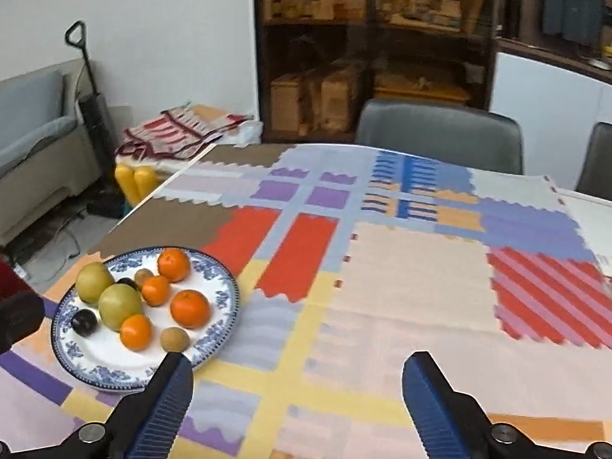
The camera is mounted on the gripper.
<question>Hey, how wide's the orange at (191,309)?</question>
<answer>41 millimeters</answer>
